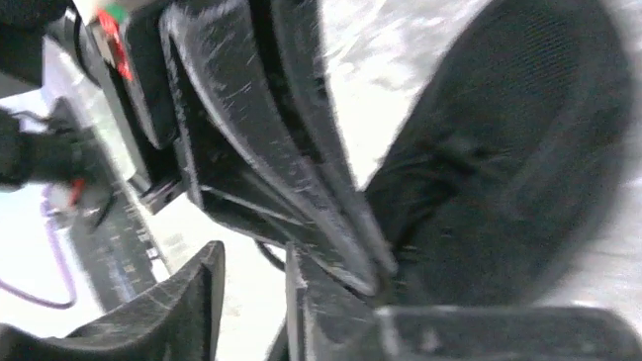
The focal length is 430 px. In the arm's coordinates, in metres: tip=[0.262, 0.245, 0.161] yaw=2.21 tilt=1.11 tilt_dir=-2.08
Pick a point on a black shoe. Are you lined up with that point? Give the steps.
Black shoe: at (493, 189)
Spot straight below the gripper: (420, 244)
Gap right in the picture ≈ 0.058 m
Gap up in the picture ≈ 0.024 m
Picture right, in the arm's axes = (cos(yaw), sin(yaw)) = (cos(2.21), sin(2.21)) = (-0.597, 0.803)
Picture up, in the arm's axes = (-sin(yaw), cos(yaw)) = (-0.803, -0.597)
Move = gap right × picture right + gap up × picture up = 0.058 × (-0.597, 0.803) + 0.024 × (-0.803, -0.597) = (-0.054, 0.032) m
Target = tip + move = (0.262, 0.245) + (-0.054, 0.032) = (0.208, 0.277) m
Length of the move = √((-0.054)² + 0.032²) = 0.063 m
Lined up (within 0.02 m)? 0.063 ≥ 0.02, so no
